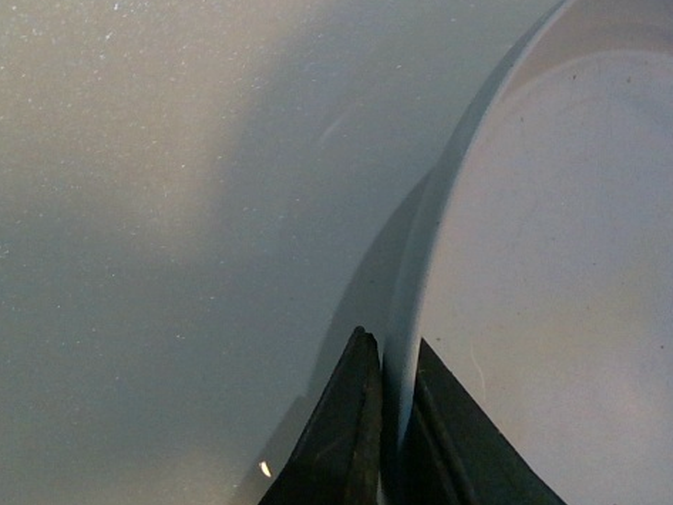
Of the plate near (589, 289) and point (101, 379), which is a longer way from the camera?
the plate near (589, 289)
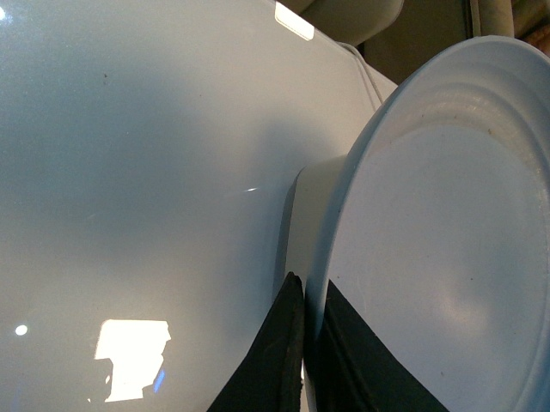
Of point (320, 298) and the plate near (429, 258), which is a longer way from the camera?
the plate near (429, 258)
